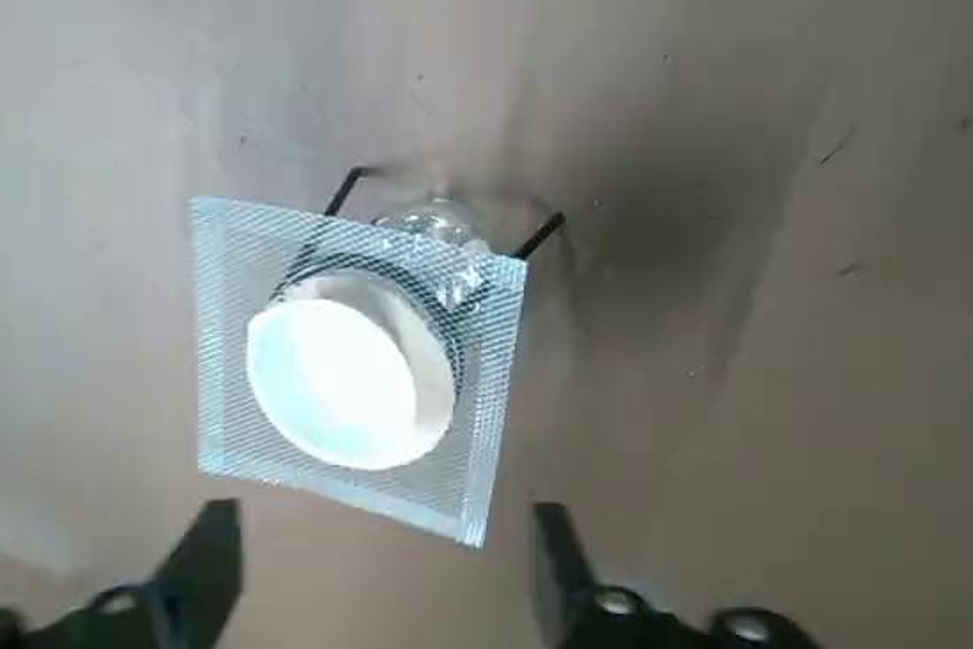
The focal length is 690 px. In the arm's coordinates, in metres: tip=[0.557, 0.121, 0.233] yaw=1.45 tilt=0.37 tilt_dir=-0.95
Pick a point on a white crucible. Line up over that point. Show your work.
White crucible: pixel (351, 377)
Going straight down, the gripper lands at: (480, 342)
Offset right in the image ≈ -0.043 m
Offset up in the image ≈ -0.011 m
Image right, in the arm's axes = (cos(yaw), sin(yaw)) = (cos(1.45), sin(1.45)) = (0.121, 0.993)
Image up, in the arm's axes = (-sin(yaw), cos(yaw)) = (-0.993, 0.121)
Move = offset right * image right + offset up * image up = -0.043 * (0.121, 0.993) + (-0.011) * (-0.993, 0.121) = (0.006, -0.044) m
New position = tip + move = (0.557, 0.121) + (0.006, -0.044) = (0.563, 0.077) m
Distance to move = sqrt(0.006^2 + (-0.044)^2) = 0.044 m
Lined up before the move (within 0.02 m)? 0.044 >= 0.02, so no
